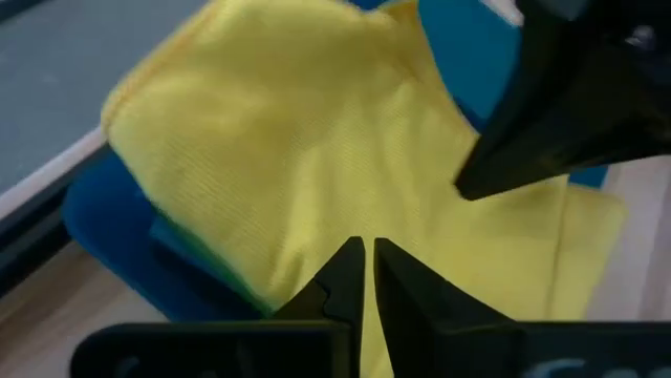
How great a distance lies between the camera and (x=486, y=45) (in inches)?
9.71

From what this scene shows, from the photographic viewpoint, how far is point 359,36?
0.179 metres

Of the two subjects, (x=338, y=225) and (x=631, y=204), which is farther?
(x=631, y=204)

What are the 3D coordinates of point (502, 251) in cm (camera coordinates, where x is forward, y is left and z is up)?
(18.1, -8.8, -3.2)

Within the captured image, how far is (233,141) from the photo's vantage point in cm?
14.0

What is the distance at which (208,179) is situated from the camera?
13.1cm

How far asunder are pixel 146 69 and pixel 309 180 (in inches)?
3.19

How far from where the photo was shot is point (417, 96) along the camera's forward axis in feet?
0.661

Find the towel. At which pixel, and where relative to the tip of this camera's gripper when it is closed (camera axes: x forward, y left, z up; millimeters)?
[304,158], offset (52, 26, 35)

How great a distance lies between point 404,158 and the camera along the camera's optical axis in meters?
0.185

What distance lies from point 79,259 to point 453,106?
0.224m

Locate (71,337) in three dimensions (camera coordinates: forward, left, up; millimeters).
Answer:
(160, 127, -69)

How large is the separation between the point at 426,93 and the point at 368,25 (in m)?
0.053

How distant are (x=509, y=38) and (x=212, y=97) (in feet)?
0.686

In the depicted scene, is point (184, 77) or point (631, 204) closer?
point (184, 77)

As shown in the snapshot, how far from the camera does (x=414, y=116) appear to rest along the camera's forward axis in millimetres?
196

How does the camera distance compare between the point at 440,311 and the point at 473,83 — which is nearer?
the point at 440,311

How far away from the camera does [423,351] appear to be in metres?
0.062
